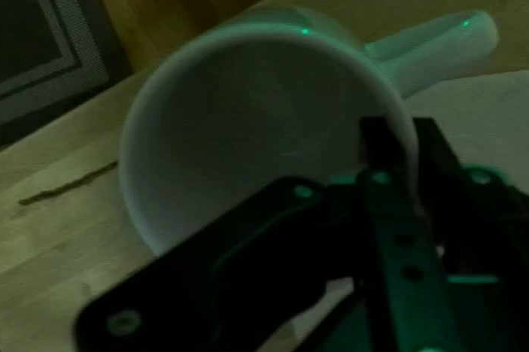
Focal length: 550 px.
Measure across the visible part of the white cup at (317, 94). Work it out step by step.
True size ~ 12.5 cm
Edges: (119, 161), (496, 34)
Apparent size = sqrt((496 - 119)**2 + (161 - 34)**2) = 398 px
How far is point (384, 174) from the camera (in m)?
0.13
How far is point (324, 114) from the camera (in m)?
0.20
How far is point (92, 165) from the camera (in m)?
0.34
